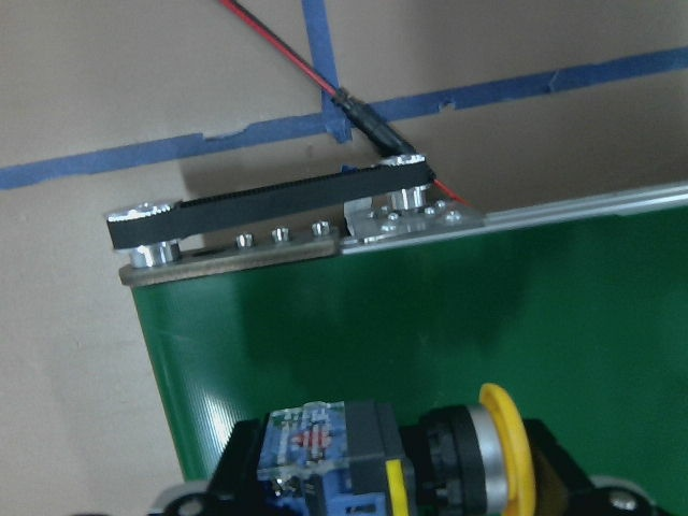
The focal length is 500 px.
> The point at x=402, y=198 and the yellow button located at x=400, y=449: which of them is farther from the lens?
My answer is the point at x=402, y=198.
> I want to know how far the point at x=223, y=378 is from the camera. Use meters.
0.186 m, roughly.
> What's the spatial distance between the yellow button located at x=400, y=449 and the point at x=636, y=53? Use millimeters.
About 220 mm, straight-line.
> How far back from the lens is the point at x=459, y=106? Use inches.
The point at x=459, y=106 sits about 9.3 in away.
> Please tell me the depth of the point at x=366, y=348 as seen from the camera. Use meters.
0.185 m from the camera.
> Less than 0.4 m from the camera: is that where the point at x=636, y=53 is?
yes
